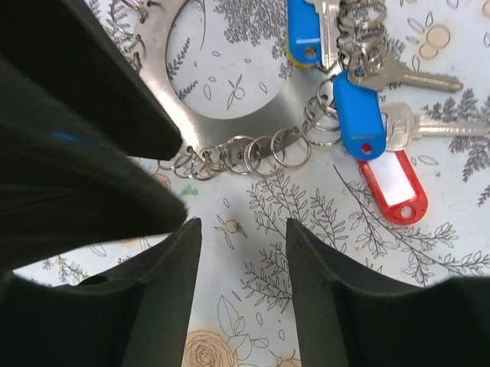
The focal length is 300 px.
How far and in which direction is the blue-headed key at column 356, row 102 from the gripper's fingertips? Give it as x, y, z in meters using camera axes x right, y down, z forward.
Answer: (0.056, -0.061, -0.001)
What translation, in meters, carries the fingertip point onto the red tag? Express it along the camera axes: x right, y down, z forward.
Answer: (0.080, -0.014, 0.002)
